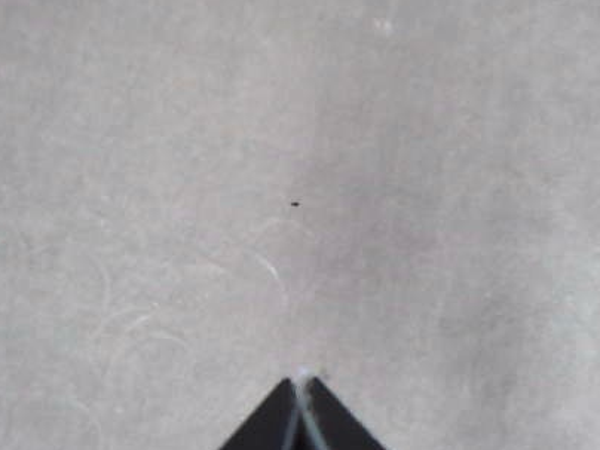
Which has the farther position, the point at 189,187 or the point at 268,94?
the point at 268,94

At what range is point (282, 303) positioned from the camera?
401 mm

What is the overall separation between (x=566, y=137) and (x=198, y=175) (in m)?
0.28

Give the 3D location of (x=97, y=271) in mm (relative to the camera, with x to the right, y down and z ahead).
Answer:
(-112, 26, 371)

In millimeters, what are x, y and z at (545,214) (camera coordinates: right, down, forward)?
(176, -7, 482)

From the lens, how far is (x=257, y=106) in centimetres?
43.2

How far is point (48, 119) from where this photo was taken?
38.7cm

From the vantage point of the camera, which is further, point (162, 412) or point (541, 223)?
point (541, 223)

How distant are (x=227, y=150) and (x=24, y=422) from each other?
192 millimetres

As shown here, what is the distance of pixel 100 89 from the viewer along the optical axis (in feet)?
1.32

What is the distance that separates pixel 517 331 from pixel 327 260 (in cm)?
14.2

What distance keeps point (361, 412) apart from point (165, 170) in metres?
0.19

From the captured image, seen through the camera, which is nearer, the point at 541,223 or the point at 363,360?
the point at 363,360

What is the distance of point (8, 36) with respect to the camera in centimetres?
39.3

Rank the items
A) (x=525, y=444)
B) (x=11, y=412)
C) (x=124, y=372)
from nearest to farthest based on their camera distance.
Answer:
(x=11, y=412) → (x=124, y=372) → (x=525, y=444)

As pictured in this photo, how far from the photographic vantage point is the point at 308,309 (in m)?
0.41

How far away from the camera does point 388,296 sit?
16.73 inches

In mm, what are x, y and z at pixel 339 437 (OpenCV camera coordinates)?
(6, 33, 101)

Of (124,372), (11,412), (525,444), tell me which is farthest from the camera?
(525,444)

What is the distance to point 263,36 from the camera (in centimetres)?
44.8

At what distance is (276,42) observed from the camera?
45.0 centimetres

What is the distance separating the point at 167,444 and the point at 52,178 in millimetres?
160

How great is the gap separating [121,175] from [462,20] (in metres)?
0.28
